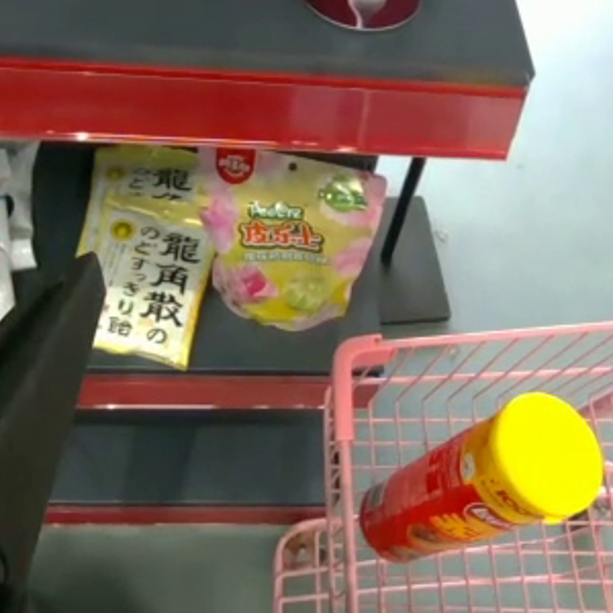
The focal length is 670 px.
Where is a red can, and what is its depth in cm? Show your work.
Pixel: (485, 483)
Edges: (454, 436), (503, 534)
Size in the image = √((503 - 454)² + (534 - 436)²) = 110 px
True size ≈ 6.3 cm
Distance from the camera = focal length · true size / size in the image = 670 · 6.3 / 110 = 38.4 cm
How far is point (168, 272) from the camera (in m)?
0.722
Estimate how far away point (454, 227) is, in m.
1.524
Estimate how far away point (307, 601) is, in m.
1.056
